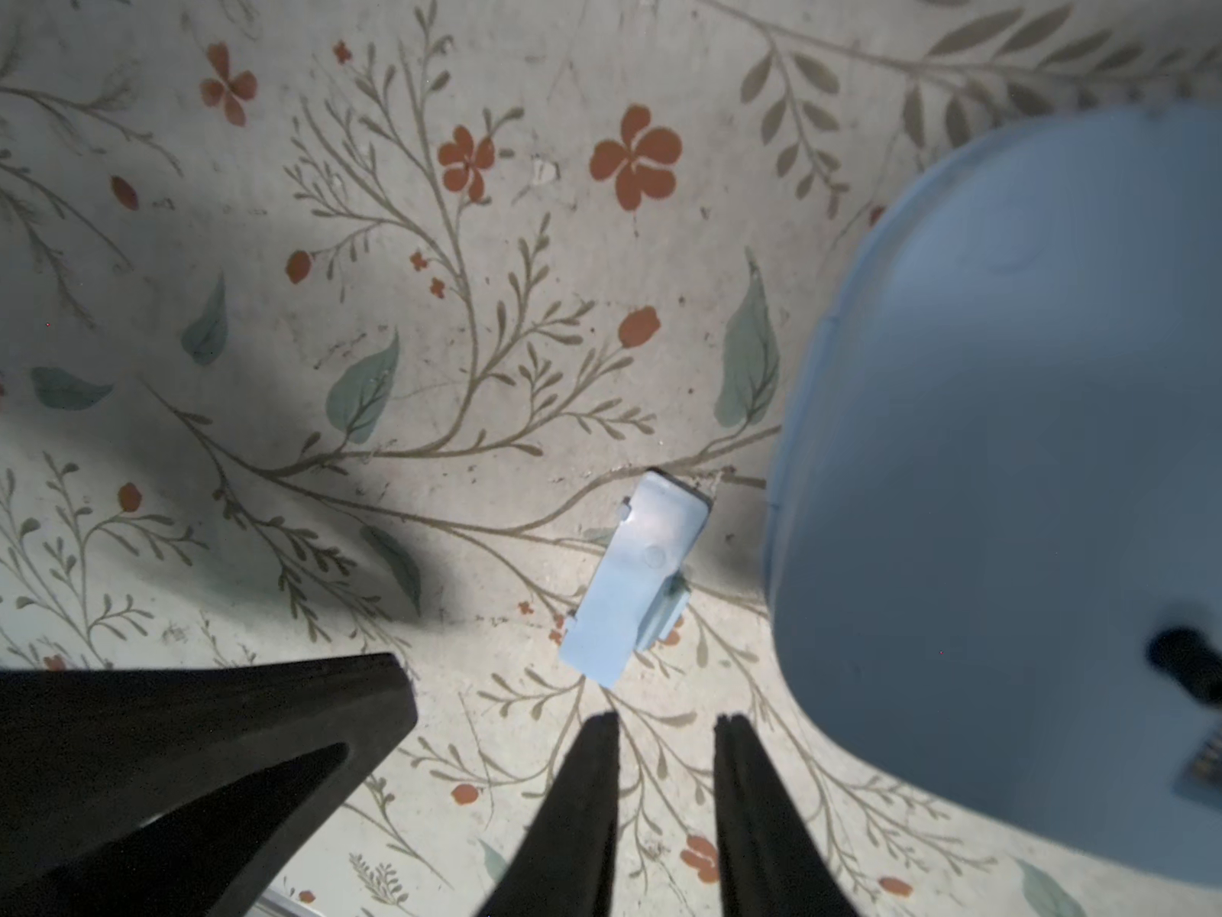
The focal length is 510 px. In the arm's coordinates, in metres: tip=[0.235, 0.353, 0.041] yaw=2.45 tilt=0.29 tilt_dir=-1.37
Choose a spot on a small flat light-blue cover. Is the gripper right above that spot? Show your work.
Small flat light-blue cover: at (635, 580)
Spot straight below the gripper: (706, 626)
Offset right in the picture ~ -0.018 m
Offset up in the picture ~ 0.010 m
Picture right, in the arm's axes = (cos(yaw), sin(yaw)) = (cos(2.45), sin(2.45)) = (-0.770, 0.638)
Picture up, in the arm's axes = (-sin(yaw), cos(yaw)) = (-0.638, -0.770)
Move = offset right * picture right + offset up * picture up = -0.018 * (-0.770, 0.638) + 0.010 * (-0.638, -0.770) = (0.007, -0.019) m
Target = tip + move = (0.235, 0.353) + (0.007, -0.019) = (0.242, 0.334) m
Length of the move = sqrt(0.007**2 + (-0.019)**2) = 0.02025 m
Lined up (within 0.02 m)? 0.02025 >= 0.02, so no
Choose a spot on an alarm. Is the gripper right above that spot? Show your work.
Alarm: at (1031, 477)
Spot straight below the gripper: (706, 626)
Offset right in the picture ~ 0.048 m
Offset up in the picture ~ 0.054 m
Picture right, in the arm's axes = (cos(yaw), sin(yaw)) = (cos(2.45), sin(2.45)) = (-0.770, 0.638)
Picture up, in the arm's axes = (-sin(yaw), cos(yaw)) = (-0.638, -0.770)
Move = offset right * picture right + offset up * picture up = 0.048 * (-0.770, 0.638) + 0.054 * (-0.638, -0.770) = (-0.071, -0.011) m
Target = tip + move = (0.235, 0.353) + (-0.071, -0.011) = (0.164, 0.342) m
Length of the move = sqrt((-0.071)**2 + (-0.011)**2) = 0.072 m
Lined up (within 0.02 m)? 0.072 >= 0.02, so no
